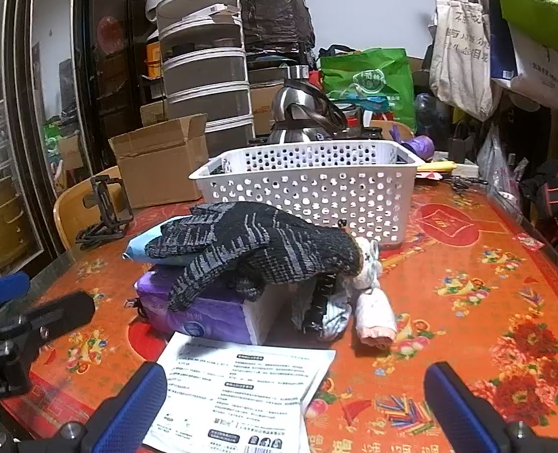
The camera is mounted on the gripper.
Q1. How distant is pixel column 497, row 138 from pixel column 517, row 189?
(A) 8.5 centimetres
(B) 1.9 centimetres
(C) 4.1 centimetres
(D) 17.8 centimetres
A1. D

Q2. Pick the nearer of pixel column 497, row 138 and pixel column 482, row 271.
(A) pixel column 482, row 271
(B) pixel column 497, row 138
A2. A

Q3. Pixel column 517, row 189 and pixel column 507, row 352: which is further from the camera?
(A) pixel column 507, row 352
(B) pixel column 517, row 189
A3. B

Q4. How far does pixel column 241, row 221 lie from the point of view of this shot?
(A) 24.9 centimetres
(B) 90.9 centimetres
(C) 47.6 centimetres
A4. A

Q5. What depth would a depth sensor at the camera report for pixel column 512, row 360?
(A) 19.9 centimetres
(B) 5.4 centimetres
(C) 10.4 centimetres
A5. A

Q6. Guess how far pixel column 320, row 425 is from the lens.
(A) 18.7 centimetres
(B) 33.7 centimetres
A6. A

